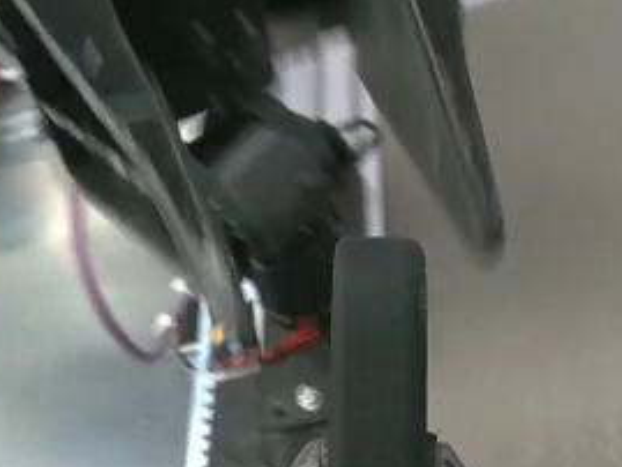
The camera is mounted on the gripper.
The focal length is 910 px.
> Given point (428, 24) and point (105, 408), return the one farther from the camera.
Point (105, 408) lies farther out.
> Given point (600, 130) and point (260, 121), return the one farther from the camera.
Point (600, 130) lies farther out.
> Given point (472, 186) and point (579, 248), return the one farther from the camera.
Point (579, 248) lies farther out.
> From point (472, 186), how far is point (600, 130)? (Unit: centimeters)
Just about 41.5 centimetres.
